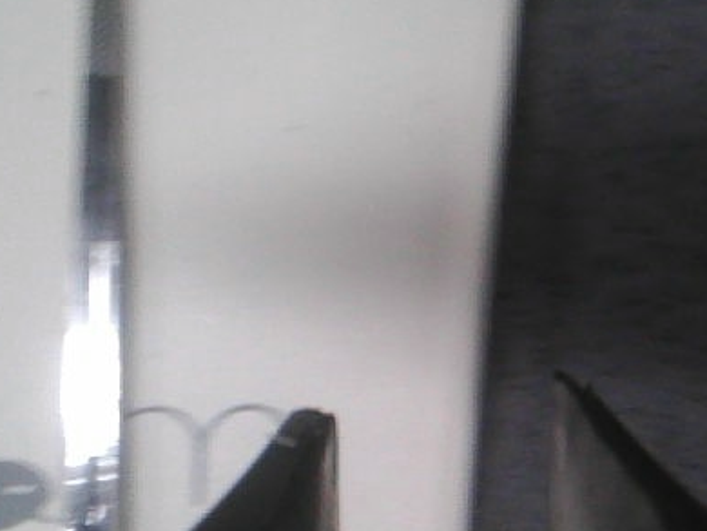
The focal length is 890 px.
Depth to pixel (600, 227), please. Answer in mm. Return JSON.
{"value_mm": 193}

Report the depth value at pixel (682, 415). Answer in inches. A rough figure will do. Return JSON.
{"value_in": 8}

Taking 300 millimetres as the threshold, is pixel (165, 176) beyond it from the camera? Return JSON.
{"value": false}

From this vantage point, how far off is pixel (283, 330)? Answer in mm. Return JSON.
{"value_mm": 203}

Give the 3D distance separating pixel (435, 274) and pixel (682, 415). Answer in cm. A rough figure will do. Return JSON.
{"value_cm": 6}

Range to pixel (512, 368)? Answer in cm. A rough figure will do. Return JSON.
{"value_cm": 20}

